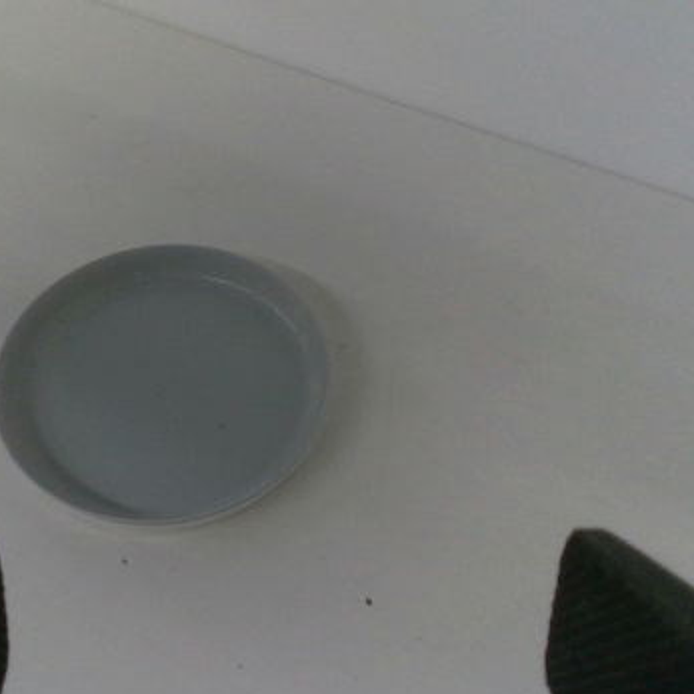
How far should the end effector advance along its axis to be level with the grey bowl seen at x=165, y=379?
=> 37.5 centimeters
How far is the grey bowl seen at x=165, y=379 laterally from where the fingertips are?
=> Left by 4.5 centimeters
